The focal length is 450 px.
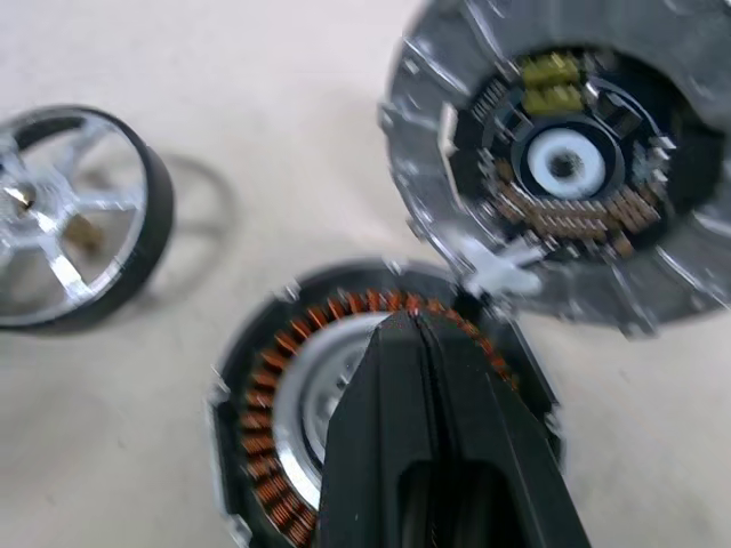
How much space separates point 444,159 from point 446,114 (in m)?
0.012

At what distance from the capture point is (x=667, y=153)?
3.50 inches

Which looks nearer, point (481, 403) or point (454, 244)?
point (481, 403)

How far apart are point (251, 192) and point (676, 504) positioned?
0.180 metres

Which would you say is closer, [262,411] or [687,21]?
[687,21]

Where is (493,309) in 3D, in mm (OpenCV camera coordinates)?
(40, 11, 134)

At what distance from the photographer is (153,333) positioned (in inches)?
6.14

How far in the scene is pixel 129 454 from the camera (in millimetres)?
136

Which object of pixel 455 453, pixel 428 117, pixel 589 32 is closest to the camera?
pixel 455 453

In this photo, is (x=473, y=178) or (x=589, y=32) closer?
(x=589, y=32)

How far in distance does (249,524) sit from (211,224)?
0.370 feet

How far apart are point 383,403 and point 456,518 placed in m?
0.019

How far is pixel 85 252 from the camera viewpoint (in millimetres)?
172

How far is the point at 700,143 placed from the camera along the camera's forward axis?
0.084 m

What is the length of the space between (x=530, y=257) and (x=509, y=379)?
0.118 feet

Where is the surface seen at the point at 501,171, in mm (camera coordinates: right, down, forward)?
(36, -26, 113)

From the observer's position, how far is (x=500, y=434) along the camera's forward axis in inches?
2.47

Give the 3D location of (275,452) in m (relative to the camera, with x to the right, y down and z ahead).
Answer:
(-0.022, 0.047, 0.118)

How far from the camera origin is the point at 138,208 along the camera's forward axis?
149 millimetres

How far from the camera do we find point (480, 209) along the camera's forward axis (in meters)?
0.122

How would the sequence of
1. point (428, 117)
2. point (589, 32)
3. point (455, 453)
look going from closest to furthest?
point (455, 453), point (589, 32), point (428, 117)

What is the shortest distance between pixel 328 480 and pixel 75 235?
5.64 inches

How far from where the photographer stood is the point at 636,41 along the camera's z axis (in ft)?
0.258
